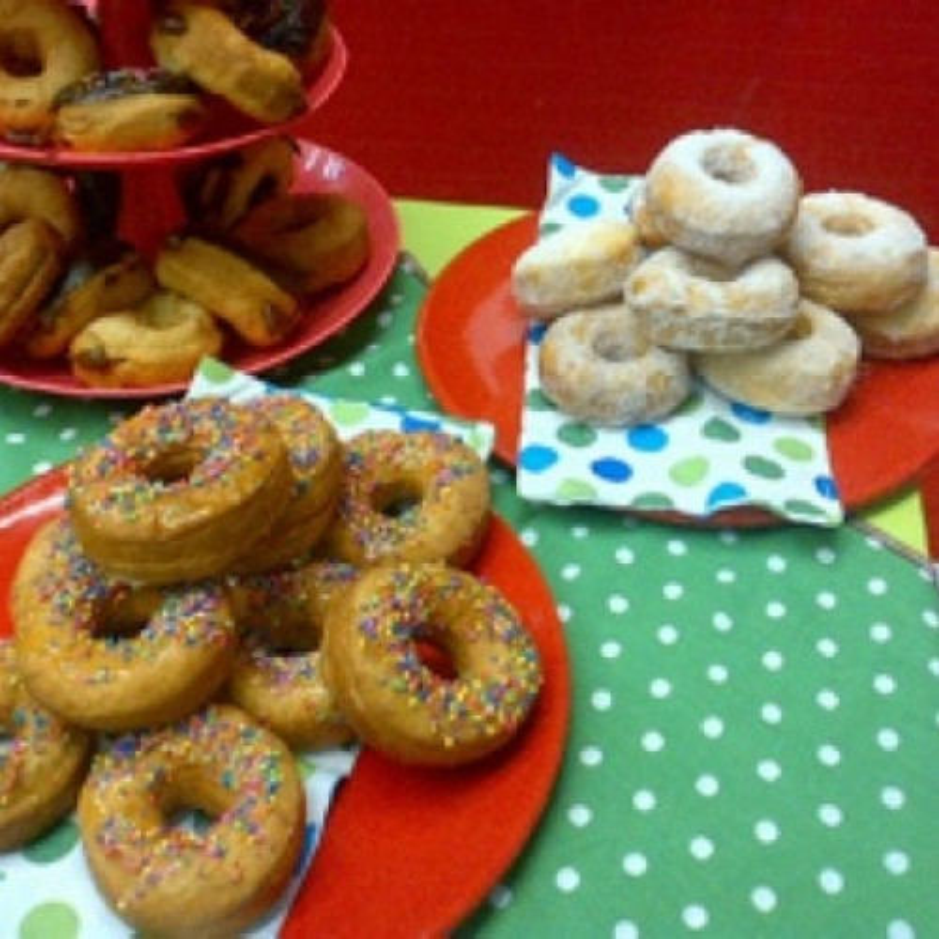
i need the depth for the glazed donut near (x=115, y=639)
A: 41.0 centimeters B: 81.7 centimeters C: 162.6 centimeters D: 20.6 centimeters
B
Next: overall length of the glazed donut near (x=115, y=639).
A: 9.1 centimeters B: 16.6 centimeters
A
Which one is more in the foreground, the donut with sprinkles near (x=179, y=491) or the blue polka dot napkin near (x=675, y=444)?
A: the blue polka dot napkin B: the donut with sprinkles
B
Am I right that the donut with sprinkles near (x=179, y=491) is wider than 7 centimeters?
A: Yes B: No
A
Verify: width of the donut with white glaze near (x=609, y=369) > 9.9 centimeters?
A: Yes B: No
B
